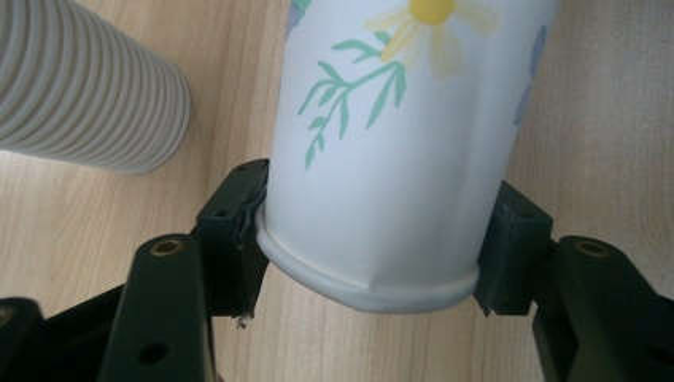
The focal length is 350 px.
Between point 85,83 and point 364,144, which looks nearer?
point 364,144

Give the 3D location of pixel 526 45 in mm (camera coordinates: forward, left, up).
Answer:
(60, -33, 26)

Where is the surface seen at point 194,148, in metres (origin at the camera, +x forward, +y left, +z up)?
(0.195, 0.081, 0.024)

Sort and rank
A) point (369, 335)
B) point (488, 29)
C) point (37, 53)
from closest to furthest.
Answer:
point (488, 29), point (37, 53), point (369, 335)

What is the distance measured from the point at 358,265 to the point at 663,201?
0.460 feet

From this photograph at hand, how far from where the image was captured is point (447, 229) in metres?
0.068

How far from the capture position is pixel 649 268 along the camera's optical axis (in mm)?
133

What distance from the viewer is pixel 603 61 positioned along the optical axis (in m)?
0.144

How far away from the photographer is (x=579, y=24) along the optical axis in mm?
148

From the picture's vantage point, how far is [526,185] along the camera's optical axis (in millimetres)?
147

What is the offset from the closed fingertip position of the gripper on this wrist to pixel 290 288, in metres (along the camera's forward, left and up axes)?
(0.059, 0.033, -0.046)

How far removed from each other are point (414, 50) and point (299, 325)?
0.476 feet

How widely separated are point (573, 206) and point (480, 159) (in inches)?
4.10

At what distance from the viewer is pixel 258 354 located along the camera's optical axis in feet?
0.562

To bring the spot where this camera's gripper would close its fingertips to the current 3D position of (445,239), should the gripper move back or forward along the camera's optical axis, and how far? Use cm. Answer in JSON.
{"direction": "back", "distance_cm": 4.3}

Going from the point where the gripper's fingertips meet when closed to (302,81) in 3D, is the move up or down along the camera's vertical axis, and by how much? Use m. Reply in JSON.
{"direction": "up", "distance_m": 0.022}

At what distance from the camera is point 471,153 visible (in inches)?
2.51

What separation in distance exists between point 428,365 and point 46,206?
24.8 cm

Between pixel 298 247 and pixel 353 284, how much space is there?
0.55 inches

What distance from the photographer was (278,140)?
2.85 inches

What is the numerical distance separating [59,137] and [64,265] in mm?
110

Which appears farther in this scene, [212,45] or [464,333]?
[212,45]

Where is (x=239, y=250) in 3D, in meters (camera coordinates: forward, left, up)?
(0.078, 0.022, -0.013)

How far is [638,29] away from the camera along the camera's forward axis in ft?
0.467

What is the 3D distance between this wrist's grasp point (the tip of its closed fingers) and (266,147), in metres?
0.089

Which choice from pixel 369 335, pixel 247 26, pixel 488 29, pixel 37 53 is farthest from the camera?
pixel 247 26

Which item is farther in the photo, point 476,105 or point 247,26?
point 247,26
